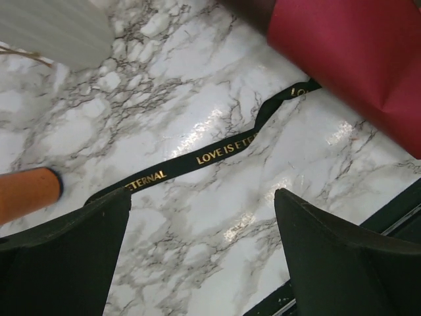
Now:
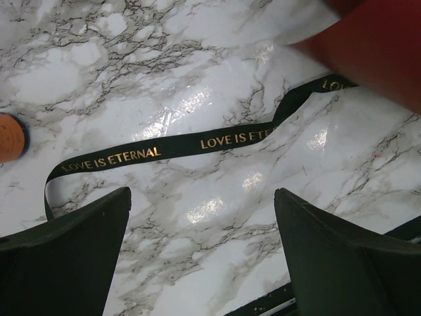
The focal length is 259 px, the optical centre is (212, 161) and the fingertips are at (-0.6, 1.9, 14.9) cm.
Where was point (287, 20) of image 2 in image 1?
[246, 44]
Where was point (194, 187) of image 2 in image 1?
[199, 198]
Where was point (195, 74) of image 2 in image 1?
[181, 104]
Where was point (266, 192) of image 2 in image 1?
[262, 191]
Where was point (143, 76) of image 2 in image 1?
[140, 115]
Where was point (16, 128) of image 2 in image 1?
[51, 177]
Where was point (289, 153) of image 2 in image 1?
[274, 153]
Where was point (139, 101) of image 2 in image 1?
[141, 135]
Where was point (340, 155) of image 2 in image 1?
[320, 145]
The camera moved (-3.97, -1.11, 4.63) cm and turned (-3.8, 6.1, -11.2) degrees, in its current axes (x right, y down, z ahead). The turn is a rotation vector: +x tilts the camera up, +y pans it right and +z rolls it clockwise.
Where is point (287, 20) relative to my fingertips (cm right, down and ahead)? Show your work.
Same point in image 1: (246, 44)
Lens distortion: small
Without the rotation = (246, 44) rotated by (3.8, -6.1, 11.2) degrees = (243, 31)
Disparity in x = 243 - 287 = -44 px
Pixels from centre = 243 - 212 = 31 px
Depth = (focal length * move right - pixels from centre * move ahead) / disparity = (259 * (-3.97) - 31 * 4.63) / (-44) = (-1028.23 - 143.53) / (-44) = -1171.76 / (-44) = 26.6 cm
Right of the camera ≈ 7.9 cm
Down from the camera ≈ -14.6 cm
From the fingertips = (right, down, depth) - fingertips = (7.9, -14.6, 26.6) - (-0.6, 1.9, 14.9) = (8.5, -16.5, 11.7) cm
Between the fingers? no
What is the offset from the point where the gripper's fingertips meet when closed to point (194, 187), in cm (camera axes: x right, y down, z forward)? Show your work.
Same point in image 1: (199, 198)
Lens distortion: small
Without the rotation = (199, 198) rotated by (3.8, -6.1, 11.2) degrees = (166, 175)
Disparity in x = 166 - 194 = -28 px
Pixels from centre = 166 - 212 = -46 px
Depth = (focal length * move right - pixels from centre * move ahead) / disparity = (259 * (-3.97) - (-46) * 4.63) / (-28) = (-1028.23 - (-212.98)) / (-28) = -815.25 / (-28) = 29.1 cm
Right of the camera = (x - centre x) * depth / focal length = (194 - 212) * 29.1 / 259 = -2.0 cm
Down from the camera = (y - centre y) * depth / focal length = (187 - 161) * 29.1 / 259 = 2.9 cm
From the fingertips = (right, down, depth) - fingertips = (-2.0, 2.9, 29.1) - (-0.6, 1.9, 14.9) = (-1.4, 1.0, 14.2) cm
Between the fingers? no
